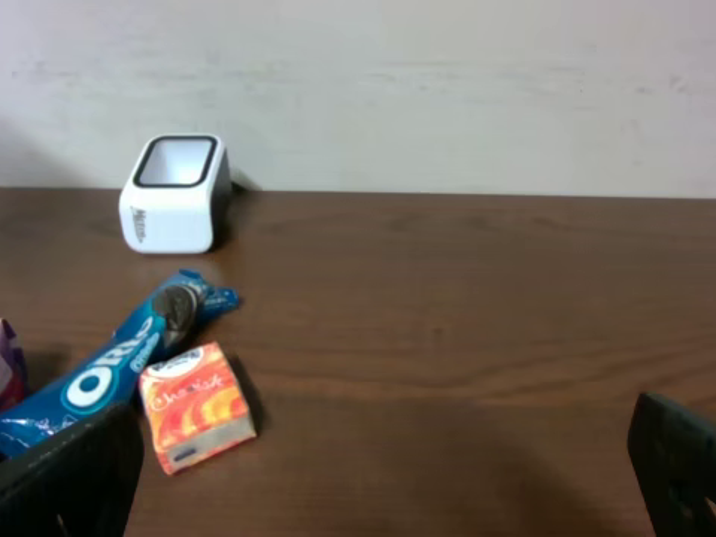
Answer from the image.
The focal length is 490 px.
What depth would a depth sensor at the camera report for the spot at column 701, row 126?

Somewhere near 21.1 inches.

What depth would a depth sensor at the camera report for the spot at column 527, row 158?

Somewhere near 22.5 inches.

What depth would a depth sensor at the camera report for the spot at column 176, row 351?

Somewhere near 14.2 inches.

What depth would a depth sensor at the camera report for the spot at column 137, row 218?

Somewhere near 18.3 inches.

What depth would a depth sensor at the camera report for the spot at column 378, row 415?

Somewhere near 12.0 inches.

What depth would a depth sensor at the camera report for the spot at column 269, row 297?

Somewhere near 16.6 inches.

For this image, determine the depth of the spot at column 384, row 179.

23.6 inches from the camera.

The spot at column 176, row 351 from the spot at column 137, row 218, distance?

Approximately 6.6 inches.

